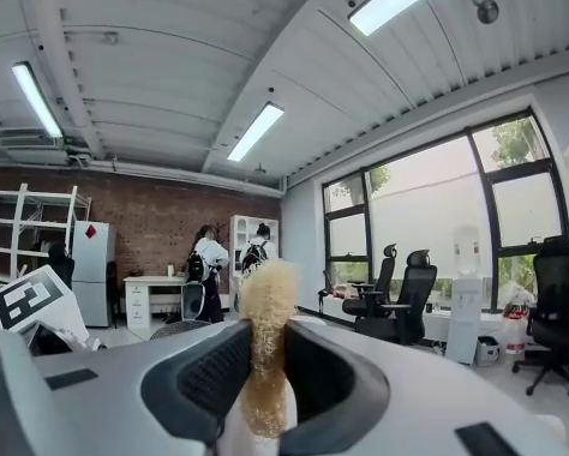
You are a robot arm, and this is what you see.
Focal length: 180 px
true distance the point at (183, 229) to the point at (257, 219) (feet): 5.1
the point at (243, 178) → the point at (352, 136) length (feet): 8.0
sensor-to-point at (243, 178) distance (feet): 13.0
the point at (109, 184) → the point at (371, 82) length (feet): 13.7
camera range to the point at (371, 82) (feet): 5.2
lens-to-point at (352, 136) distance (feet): 8.4
